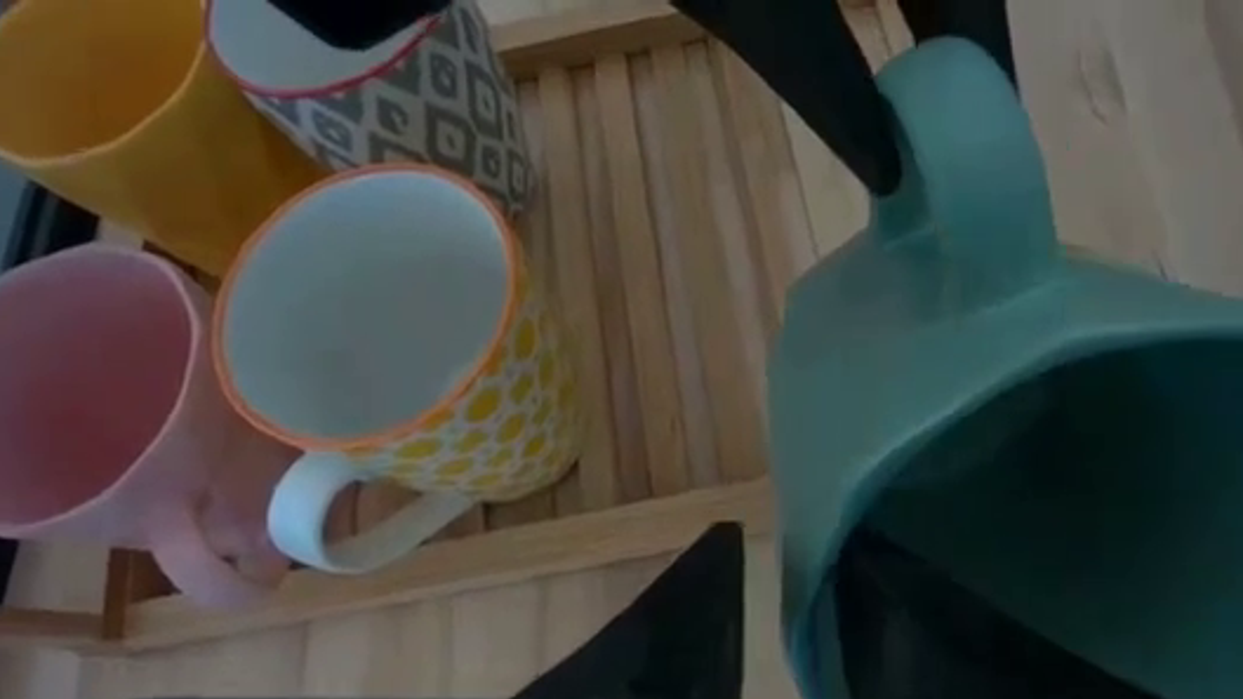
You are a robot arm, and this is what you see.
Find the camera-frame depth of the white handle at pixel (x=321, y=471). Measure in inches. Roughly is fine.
~8 in
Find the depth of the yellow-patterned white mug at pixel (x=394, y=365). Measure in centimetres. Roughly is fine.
~22 cm
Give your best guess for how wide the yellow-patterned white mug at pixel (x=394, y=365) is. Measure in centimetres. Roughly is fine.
~8 cm
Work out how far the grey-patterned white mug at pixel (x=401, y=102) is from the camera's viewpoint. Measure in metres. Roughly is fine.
~0.24 m
